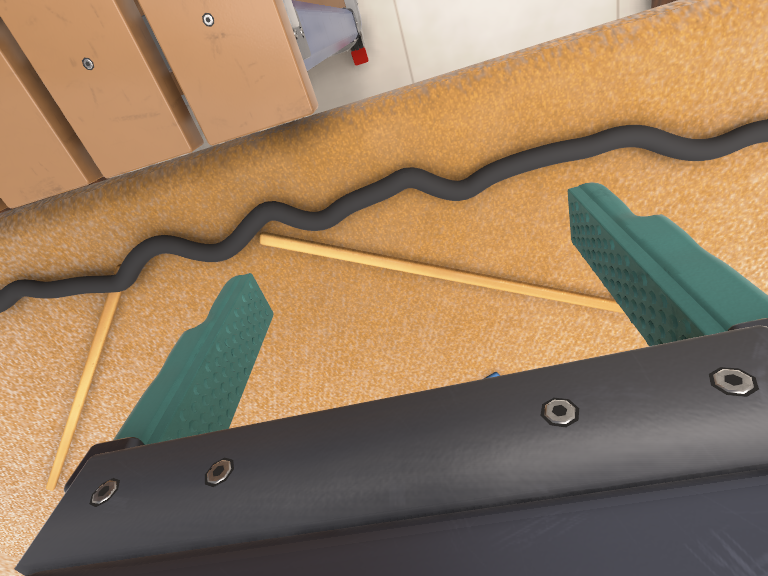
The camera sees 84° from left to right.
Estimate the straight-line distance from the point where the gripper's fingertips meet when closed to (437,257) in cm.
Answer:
23.6

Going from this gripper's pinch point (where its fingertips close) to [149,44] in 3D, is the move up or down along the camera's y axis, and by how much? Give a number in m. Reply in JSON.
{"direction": "up", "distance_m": 0.119}

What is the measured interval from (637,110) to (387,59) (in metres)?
0.774

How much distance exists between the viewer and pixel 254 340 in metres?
0.146

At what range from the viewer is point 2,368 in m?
0.463

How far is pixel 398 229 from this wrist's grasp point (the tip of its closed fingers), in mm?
222

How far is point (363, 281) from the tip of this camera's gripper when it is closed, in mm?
248

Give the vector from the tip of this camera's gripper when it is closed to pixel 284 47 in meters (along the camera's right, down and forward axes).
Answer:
(-0.059, -0.112, 0.067)

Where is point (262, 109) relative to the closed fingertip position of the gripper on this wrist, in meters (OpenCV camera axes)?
(-0.074, -0.087, 0.083)

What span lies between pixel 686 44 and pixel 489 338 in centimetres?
27.7

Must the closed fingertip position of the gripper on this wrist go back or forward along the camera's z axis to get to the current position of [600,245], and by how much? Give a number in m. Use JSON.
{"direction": "back", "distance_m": 0.034}

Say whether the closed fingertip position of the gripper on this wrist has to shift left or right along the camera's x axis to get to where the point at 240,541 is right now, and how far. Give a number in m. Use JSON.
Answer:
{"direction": "left", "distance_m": 0.027}

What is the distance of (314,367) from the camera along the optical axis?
457 mm

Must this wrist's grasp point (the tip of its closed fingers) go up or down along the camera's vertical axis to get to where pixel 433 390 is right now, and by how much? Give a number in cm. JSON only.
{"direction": "down", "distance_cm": 2.7}

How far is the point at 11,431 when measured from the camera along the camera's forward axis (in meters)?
0.518

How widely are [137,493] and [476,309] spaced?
14.56 inches

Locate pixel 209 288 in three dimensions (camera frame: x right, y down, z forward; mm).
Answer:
(-164, 0, 405)

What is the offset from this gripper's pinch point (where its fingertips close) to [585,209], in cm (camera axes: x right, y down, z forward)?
(5.0, -1.2, -2.8)

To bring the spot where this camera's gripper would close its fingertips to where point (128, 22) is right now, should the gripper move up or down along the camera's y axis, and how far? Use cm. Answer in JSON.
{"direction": "up", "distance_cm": 12.3}

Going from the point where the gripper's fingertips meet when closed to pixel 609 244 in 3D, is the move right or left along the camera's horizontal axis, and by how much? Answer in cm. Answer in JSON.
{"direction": "right", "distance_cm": 5.0}
